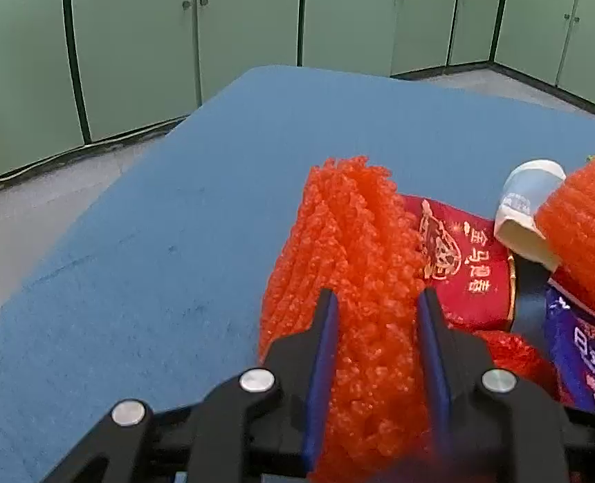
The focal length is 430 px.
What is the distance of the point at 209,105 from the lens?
17.42 inches

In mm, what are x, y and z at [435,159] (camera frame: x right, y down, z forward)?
(116, -69, 343)

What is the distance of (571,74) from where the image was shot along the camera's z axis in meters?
1.82

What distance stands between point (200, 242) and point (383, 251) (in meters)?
0.17

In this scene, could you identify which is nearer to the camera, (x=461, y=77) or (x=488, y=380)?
(x=488, y=380)

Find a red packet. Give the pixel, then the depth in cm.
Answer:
[466, 264], 21.9 cm

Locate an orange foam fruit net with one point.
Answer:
(355, 300)

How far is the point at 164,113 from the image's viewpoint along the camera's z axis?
145.5 centimetres

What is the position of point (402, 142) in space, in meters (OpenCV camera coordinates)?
(0.093, -0.089, 0.369)

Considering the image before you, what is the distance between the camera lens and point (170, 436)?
0.07 metres

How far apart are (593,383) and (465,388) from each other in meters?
0.09

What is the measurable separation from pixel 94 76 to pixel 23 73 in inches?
10.08

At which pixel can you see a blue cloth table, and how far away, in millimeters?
(154,271), 253 millimeters

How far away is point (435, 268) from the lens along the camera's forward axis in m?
0.21

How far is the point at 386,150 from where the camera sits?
35.6cm

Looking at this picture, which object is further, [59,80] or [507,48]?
[507,48]

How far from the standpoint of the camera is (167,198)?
0.31m

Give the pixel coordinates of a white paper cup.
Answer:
[528,203]

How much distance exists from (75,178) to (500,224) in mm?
1416

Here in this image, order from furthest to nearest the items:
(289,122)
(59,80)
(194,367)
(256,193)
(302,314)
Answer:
(59,80) → (289,122) → (256,193) → (194,367) → (302,314)

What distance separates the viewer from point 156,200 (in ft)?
1.01
